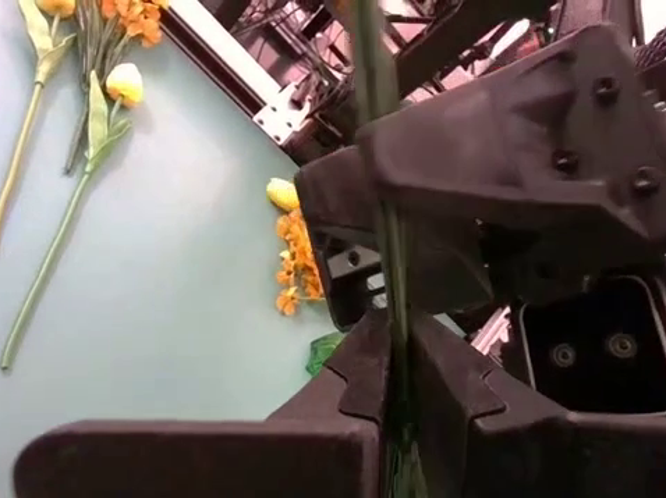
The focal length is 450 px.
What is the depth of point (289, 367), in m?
0.444
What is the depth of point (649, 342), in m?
0.128
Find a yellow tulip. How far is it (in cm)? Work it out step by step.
Position in the image: (124, 85)
Edges: (106, 84), (142, 84)
Apparent size = 142 - 106 = 36 px
True size ≈ 3.4 cm
Depth = focal length · true size / apparent size = 450 · 3.4 / 36 = 42.5 cm
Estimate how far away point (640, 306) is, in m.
0.131
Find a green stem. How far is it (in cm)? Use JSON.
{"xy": [13, 342], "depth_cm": 28.9}
